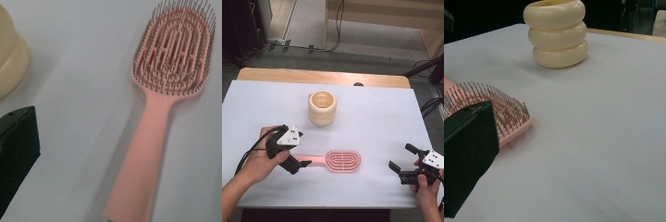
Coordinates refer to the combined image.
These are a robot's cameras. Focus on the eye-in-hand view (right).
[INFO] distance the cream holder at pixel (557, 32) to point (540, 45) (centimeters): 3.8
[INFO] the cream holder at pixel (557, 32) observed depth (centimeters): 31.7
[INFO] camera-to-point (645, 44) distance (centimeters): 39.3
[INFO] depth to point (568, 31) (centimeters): 31.8
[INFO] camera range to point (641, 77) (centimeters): 28.3
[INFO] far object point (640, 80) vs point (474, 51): point (474, 51)
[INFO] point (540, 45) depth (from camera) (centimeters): 34.0
